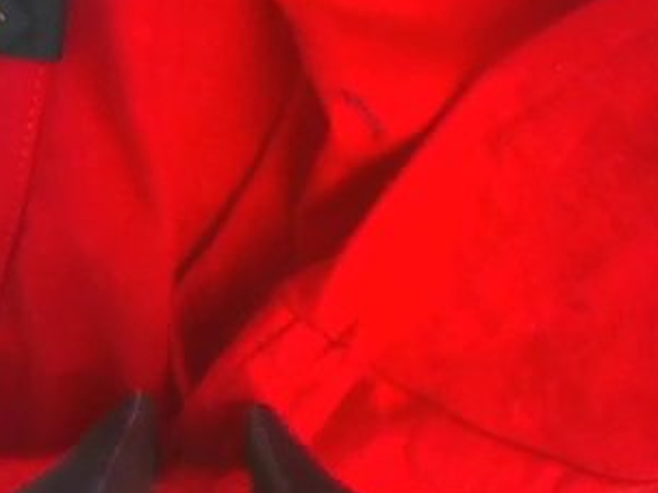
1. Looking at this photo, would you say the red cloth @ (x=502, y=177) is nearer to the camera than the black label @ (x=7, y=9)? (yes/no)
no
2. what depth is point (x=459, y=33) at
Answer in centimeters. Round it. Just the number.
15
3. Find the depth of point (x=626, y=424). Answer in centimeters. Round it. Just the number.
18
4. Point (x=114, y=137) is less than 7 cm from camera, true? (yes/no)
no
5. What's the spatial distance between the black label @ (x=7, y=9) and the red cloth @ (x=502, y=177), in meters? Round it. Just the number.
0.09
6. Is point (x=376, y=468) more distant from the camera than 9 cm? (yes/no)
yes
